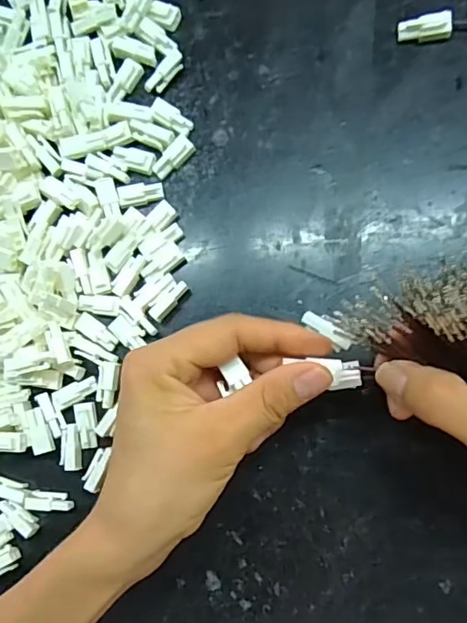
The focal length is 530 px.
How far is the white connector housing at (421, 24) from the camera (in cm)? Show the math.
Opposite edges: (396, 34), (453, 23)
Actual span ≈ 3.0 cm
Span in pixels = sqrt((453 - 396)^2 + (34 - 23)^2) = 58 px
Depth = focal length * actual span / span in pixels = 530 * 3.0 / 58 = 27.4 cm
